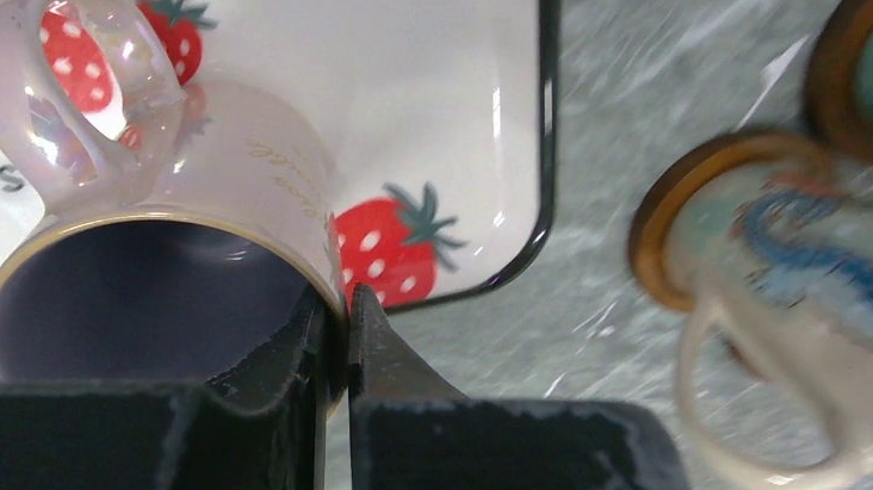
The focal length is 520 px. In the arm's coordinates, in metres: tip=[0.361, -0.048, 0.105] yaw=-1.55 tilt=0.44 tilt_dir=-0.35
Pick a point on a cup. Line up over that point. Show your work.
Cup: at (154, 278)
Going straight down, the gripper lands at: (319, 177)
Gap right in the image ≈ -0.065 m
Gap up in the image ≈ -0.020 m
Image right, in the arm's axes = (cos(yaw), sin(yaw)) = (cos(-1.55), sin(-1.55)) = (0.021, -1.000)
Image up, in the arm's axes = (-sin(yaw), cos(yaw)) = (1.000, 0.021)
Move = gap right × image right + gap up × image up = -0.065 × (0.021, -1.000) + (-0.020) × (1.000, 0.021) = (-0.021, 0.065) m
Target = tip + move = (0.361, -0.048) + (-0.021, 0.065) = (0.340, 0.017) m
Distance to move = √((-0.021)² + 0.065²) = 0.068 m
Lined up to begin with (within 0.02 m)? 0.068 ≥ 0.02, so no
